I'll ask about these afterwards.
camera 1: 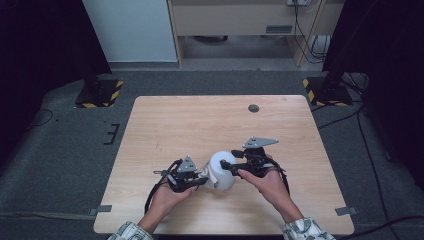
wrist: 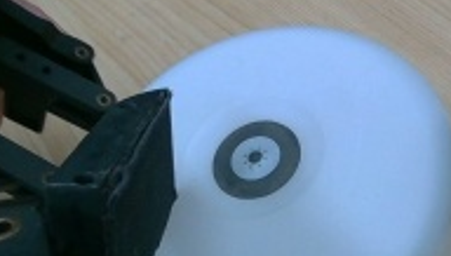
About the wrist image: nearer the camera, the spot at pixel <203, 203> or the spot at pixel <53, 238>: spot at pixel <53, 238>
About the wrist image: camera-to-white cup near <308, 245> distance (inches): 3.9
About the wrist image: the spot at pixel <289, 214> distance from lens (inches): 4.2
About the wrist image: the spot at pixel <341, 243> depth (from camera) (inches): 3.8
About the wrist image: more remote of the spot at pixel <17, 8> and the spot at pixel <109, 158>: spot at pixel <17, 8>
